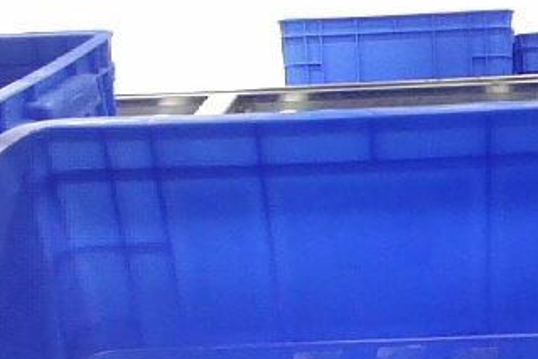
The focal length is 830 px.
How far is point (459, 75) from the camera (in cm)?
155.8
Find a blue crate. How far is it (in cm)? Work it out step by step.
Pixel: (468, 42)
Opposite edges: (283, 52), (512, 42)
Size in pixels = √((512 − 283)² + (52 − 42)²) = 229 px
Actual size ≈ 42.7 cm
Depth = focal length × actual size ÷ size in pixels = 830 × 42.7 ÷ 229 = 154.8 cm
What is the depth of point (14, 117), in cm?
59.9
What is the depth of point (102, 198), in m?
0.52
